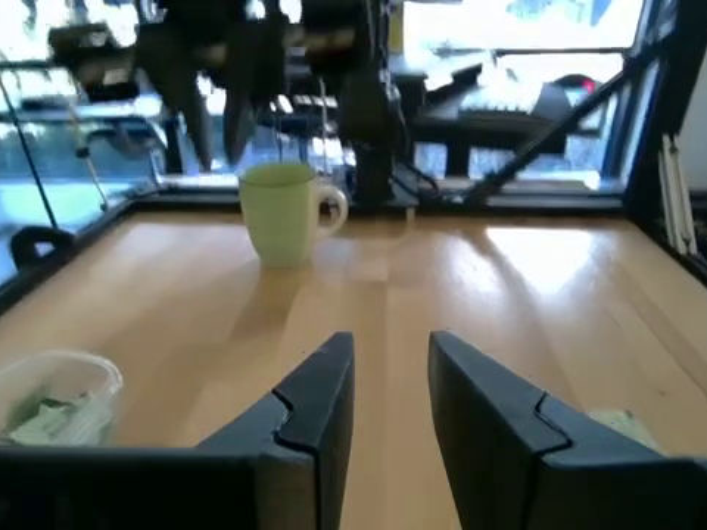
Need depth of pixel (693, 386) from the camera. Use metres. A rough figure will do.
The camera is 0.38 meters from pixel (693, 386).
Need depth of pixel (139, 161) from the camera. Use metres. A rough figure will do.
The camera is 2.80 meters from pixel (139, 161).
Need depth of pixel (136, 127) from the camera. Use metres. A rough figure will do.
The camera is 2.50 meters from pixel (136, 127).
